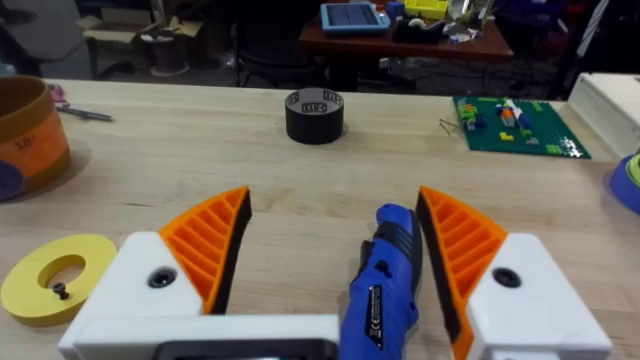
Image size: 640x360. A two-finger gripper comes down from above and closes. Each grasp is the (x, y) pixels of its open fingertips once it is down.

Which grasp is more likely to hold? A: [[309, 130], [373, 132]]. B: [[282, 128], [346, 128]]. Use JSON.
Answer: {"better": "B", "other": "finger_hits_object"}

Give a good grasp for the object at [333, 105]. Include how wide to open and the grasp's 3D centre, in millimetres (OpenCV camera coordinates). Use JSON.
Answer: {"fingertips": [[283, 121], [345, 121]], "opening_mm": 90, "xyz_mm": [-14, -77, 530]}

